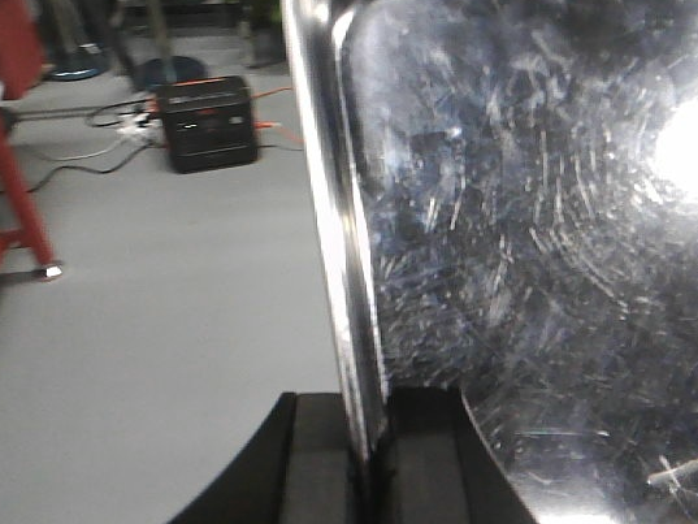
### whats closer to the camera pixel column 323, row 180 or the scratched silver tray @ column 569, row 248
Pixel column 323, row 180 is the nearer one.

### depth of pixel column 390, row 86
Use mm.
The depth is 166 millimeters.

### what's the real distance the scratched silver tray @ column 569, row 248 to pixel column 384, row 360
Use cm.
Estimated: 6.1 centimeters.

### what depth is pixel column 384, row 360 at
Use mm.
Around 152 millimeters.

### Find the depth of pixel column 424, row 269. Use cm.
About 16.3 centimeters from the camera.

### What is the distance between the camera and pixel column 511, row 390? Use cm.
Estimated at 16.8 centimeters.

